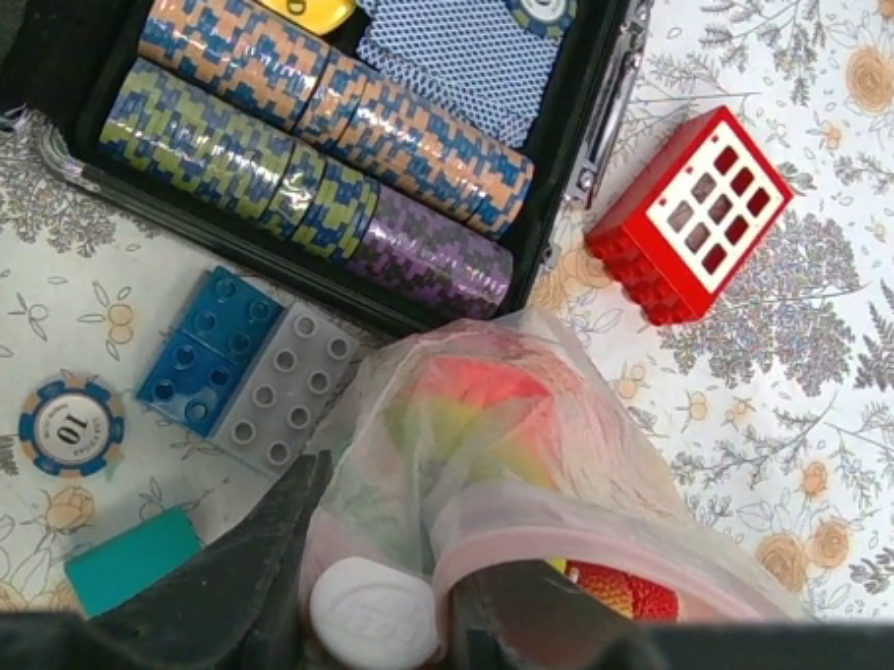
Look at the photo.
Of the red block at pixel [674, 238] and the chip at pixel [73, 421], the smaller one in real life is the chip.
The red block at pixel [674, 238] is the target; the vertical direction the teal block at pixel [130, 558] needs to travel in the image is up.
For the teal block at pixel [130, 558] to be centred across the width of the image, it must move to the right.
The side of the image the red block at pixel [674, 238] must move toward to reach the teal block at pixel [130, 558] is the left.
